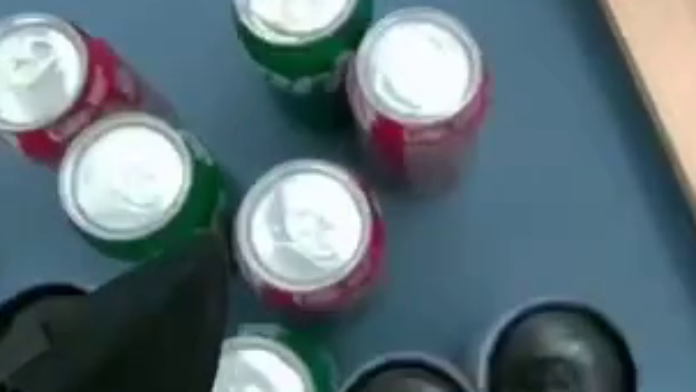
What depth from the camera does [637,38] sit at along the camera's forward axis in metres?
0.402

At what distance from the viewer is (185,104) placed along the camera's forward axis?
0.457m

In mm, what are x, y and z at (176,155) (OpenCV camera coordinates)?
(-71, -18, 326)

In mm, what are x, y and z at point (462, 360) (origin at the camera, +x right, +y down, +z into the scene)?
(63, 90, 412)

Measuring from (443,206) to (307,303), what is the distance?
141mm

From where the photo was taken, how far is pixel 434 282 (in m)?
0.423

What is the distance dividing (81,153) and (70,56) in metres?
0.046

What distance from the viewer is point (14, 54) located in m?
0.342

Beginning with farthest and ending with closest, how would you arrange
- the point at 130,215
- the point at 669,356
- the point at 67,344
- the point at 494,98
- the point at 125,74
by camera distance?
the point at 494,98, the point at 669,356, the point at 125,74, the point at 130,215, the point at 67,344

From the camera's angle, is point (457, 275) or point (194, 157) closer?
point (194, 157)

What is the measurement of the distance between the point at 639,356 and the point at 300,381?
207 mm

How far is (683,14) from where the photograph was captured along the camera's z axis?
0.402 meters

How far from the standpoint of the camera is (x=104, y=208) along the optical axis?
0.322 metres

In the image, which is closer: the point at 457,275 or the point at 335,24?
the point at 335,24

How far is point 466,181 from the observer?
43.3 centimetres

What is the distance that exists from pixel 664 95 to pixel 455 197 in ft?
0.428

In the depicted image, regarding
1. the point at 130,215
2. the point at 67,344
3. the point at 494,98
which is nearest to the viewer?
the point at 67,344

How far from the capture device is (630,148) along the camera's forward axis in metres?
0.430

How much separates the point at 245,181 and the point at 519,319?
0.716ft

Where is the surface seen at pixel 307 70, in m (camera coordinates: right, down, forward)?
(-0.018, -0.059, 0.351)

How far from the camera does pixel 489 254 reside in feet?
1.390

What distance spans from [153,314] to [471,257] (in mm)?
352

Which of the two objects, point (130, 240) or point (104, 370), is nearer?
point (104, 370)
